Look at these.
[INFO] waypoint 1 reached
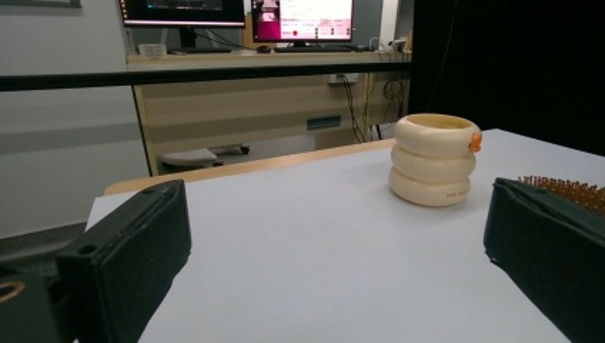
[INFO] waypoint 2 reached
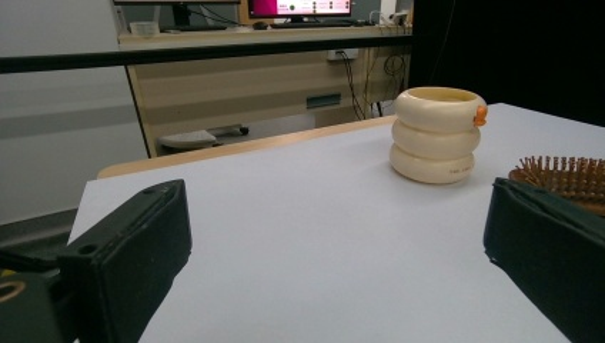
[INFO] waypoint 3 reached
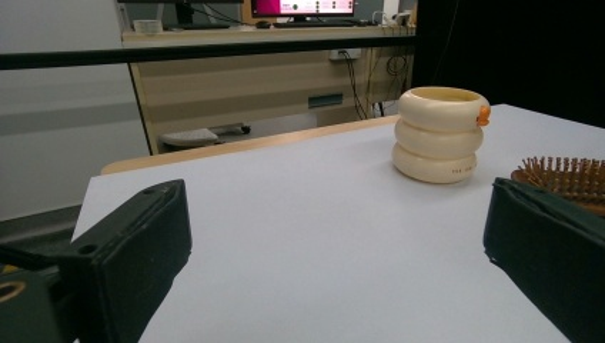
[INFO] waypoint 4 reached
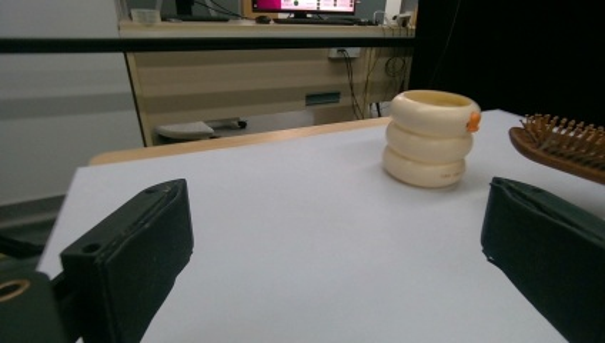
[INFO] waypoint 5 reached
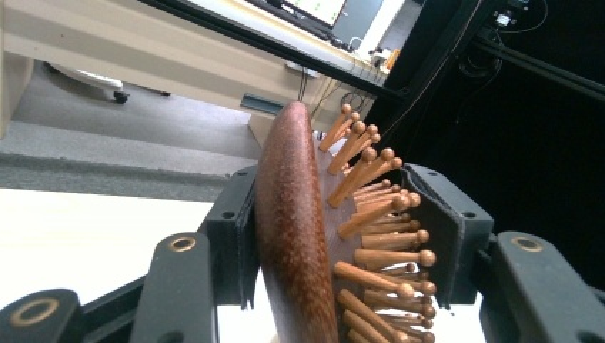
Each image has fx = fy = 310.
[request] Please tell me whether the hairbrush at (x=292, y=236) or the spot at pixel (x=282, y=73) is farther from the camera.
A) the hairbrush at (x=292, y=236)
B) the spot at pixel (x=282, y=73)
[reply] B
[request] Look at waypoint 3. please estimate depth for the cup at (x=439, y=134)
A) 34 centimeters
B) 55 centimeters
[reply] A
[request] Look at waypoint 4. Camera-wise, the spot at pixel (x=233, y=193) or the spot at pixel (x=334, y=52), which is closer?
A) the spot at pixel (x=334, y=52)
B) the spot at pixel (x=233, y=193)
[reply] B
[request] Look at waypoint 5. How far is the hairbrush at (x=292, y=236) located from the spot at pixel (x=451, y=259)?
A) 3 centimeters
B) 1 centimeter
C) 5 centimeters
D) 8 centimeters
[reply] C
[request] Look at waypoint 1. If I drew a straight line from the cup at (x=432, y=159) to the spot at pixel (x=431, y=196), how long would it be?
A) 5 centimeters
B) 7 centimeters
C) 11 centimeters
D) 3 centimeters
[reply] A
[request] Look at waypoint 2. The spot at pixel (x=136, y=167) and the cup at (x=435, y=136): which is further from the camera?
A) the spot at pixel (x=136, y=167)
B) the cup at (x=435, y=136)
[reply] A
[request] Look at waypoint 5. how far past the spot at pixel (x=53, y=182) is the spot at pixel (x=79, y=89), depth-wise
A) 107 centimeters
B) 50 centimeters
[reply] B
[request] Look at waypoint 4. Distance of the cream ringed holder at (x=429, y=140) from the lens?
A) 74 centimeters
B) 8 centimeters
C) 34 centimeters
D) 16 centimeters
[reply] C
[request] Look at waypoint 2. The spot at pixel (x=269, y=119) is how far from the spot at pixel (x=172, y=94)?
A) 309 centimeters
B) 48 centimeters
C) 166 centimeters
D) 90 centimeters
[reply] B
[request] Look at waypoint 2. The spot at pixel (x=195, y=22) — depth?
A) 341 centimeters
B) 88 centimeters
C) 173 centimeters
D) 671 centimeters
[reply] C
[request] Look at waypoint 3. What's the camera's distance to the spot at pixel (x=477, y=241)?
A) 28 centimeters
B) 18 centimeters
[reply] A
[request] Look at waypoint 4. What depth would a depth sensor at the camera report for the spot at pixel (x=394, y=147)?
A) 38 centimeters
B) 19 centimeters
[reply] A
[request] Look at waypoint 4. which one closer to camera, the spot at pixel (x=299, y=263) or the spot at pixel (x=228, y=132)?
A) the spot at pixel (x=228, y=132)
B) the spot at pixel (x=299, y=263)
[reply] B
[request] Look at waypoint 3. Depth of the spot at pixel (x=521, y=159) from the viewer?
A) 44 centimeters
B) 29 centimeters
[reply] A
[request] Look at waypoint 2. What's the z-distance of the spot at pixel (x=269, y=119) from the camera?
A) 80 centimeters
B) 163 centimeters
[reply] B
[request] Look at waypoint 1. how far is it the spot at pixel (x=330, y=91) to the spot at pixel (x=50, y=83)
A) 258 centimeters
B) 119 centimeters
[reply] B
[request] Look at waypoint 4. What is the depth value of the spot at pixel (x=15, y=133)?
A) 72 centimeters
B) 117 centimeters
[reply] B
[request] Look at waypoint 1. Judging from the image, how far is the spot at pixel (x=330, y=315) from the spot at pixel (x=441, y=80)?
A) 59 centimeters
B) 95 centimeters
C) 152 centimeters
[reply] C
